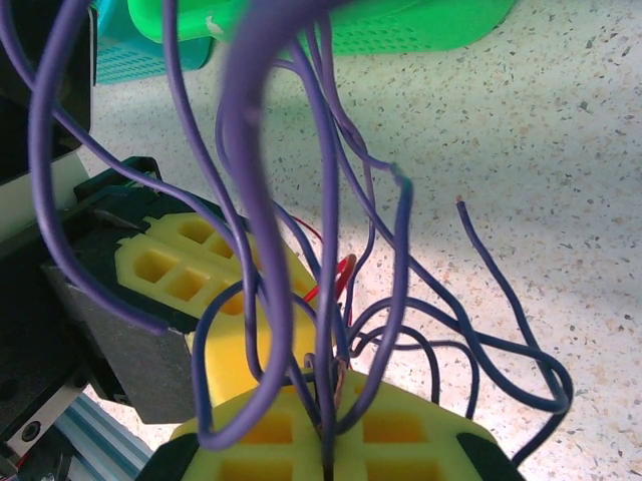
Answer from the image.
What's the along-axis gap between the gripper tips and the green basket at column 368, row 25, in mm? Approximately 157 mm.
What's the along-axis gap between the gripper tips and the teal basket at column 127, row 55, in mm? Approximately 292 mm.
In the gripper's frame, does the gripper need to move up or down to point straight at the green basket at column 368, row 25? The gripper should go up.
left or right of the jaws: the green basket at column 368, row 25 For the green basket at column 368, row 25, it's right.
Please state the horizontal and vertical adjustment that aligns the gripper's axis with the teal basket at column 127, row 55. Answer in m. Move 0.165 m left and 0.070 m up.
